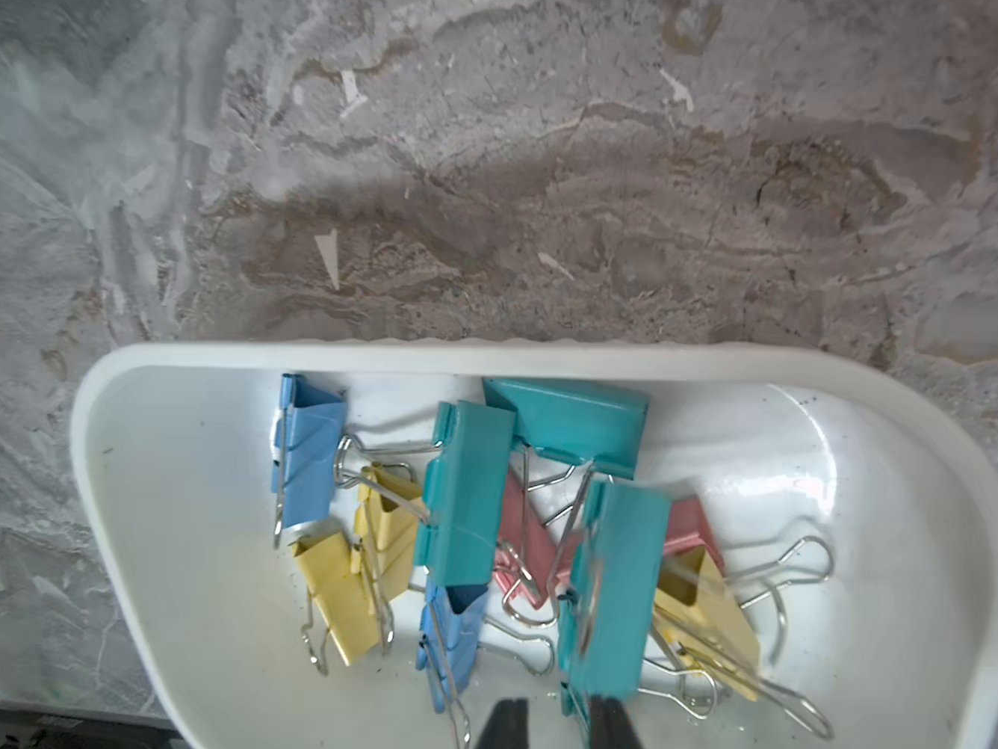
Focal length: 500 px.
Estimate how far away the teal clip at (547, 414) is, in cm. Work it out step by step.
Actual span ≈ 5.1 cm
Edges: (486, 400), (641, 437)
Span in pixels = √((641 − 486)² + (437 − 400)²) = 159 px
Depth = focal length × actual span / span in pixels = 500 × 5.1 / 159 = 16.0 cm
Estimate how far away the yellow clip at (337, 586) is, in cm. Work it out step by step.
Actual span ≈ 5.1 cm
Edges: (316, 542), (368, 650)
Span in pixels = √((368 − 316)² + (650 − 542)²) = 120 px
Depth = focal length × actual span / span in pixels = 500 × 5.1 / 120 = 21.2 cm
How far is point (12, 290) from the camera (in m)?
0.228
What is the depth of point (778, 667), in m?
0.179
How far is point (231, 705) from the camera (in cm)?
19.6
